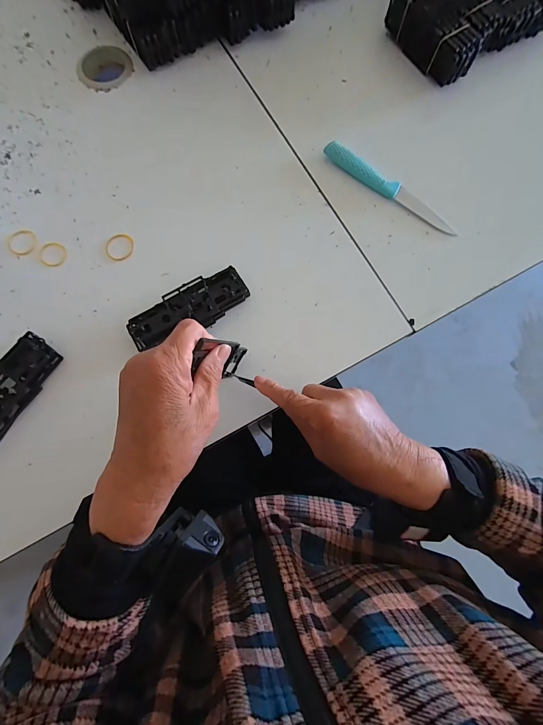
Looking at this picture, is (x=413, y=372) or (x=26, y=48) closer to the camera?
(x=26, y=48)

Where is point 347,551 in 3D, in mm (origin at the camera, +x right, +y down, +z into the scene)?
(79, 196, 336)

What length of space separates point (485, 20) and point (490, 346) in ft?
3.238

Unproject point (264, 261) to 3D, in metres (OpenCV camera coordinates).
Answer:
(-0.008, -0.115, 0.371)

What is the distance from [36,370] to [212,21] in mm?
477

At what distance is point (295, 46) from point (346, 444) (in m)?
0.522

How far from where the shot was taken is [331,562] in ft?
1.050

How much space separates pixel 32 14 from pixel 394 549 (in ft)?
2.702

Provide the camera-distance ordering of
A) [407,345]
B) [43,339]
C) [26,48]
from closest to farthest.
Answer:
1. [43,339]
2. [26,48]
3. [407,345]

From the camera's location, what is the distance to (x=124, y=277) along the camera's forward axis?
0.361 meters

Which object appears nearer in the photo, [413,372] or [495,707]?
[495,707]

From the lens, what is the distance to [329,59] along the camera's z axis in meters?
0.434

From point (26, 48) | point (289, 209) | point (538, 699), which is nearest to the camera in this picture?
point (538, 699)

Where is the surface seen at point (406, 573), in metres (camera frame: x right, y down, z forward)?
(0.113, 0.177, 0.270)

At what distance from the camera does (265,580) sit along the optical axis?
10.25 inches

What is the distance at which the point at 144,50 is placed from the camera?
1.310ft

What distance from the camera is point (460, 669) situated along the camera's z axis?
0.191 m

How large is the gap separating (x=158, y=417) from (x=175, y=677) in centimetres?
18.7

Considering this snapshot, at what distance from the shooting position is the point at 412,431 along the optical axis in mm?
1106

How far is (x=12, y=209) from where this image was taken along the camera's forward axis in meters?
0.379

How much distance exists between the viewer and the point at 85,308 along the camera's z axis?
1.159 ft

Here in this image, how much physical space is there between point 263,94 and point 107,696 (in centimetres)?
62.6

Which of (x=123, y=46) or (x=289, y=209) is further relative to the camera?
(x=123, y=46)
